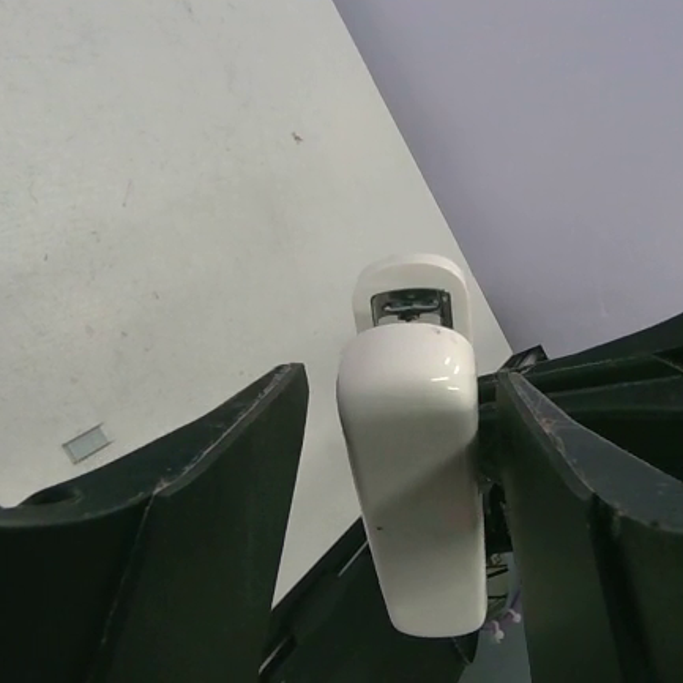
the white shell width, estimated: 2.6cm
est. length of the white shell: 9.7cm
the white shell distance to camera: 12.9cm
